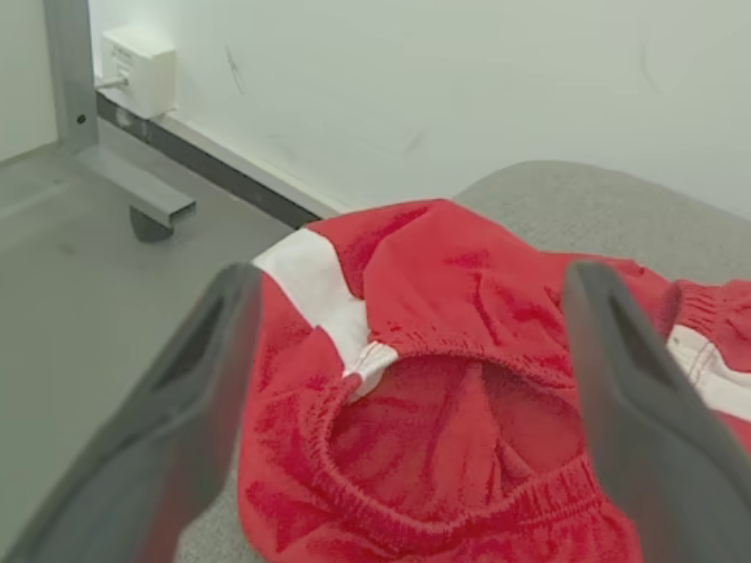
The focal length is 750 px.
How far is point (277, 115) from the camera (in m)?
0.899
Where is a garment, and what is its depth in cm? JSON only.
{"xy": [426, 509], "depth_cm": 26.5}
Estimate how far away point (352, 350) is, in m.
0.297
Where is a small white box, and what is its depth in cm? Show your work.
Position in the image: (136, 58)
Edge pixels: (137, 27), (137, 114)
Size in pixels = 114 - 27 = 87 px
Real size ≈ 11.2 cm
Depth = focal length × real size / size in pixels = 750 × 11.2 / 87 = 96.6 cm
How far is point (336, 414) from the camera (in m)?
0.270
